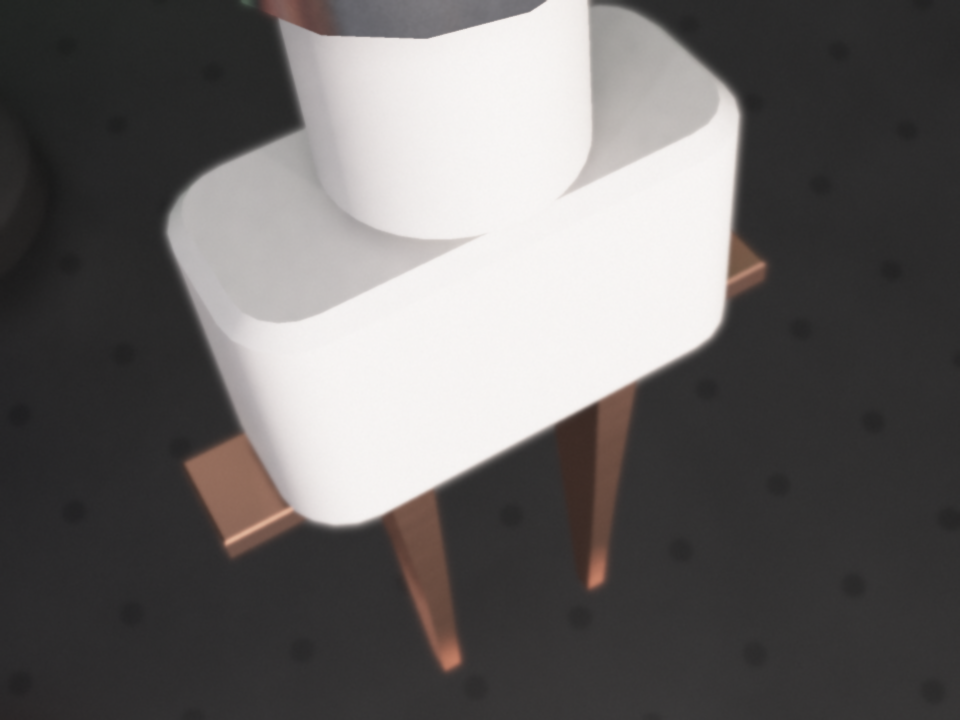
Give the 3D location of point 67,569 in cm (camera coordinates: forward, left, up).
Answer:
(53.3, 16.2, -8.2)

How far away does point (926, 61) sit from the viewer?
609mm

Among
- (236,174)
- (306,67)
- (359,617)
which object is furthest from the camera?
(359,617)

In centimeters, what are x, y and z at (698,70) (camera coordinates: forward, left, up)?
(23.5, -3.8, 5.0)

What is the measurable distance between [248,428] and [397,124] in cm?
8.0

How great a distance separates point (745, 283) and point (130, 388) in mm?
340

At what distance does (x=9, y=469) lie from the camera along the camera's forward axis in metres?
0.547

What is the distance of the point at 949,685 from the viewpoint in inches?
20.39

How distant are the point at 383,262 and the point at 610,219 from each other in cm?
3.9

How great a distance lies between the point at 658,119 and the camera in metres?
0.229

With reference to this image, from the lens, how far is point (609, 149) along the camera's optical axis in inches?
8.87

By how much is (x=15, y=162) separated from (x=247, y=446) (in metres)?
0.337

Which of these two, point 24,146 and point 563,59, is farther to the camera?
point 24,146

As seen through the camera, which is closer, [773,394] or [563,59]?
[563,59]

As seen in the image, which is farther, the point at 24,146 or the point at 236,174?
the point at 24,146

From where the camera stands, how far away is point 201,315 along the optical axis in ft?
0.759

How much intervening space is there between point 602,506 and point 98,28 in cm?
39.9

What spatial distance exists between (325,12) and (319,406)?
71mm

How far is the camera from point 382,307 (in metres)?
0.211

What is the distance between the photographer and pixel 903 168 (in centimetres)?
59.1

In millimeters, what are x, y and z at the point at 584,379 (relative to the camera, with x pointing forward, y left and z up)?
(253, -20, -4)

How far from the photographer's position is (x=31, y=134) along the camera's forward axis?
22.68 inches

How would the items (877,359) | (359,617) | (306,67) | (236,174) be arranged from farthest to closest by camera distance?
(877,359) > (359,617) > (236,174) > (306,67)
